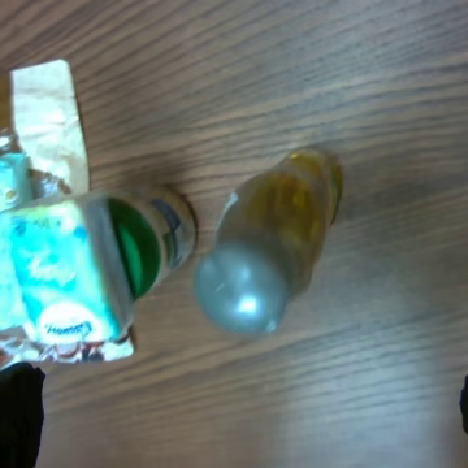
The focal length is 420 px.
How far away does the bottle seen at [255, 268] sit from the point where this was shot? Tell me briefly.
Its depth is about 12.6 centimetres.
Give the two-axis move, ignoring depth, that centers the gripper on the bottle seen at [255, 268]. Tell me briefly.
Move the gripper 0.2 centimetres left and 0.9 centimetres up.
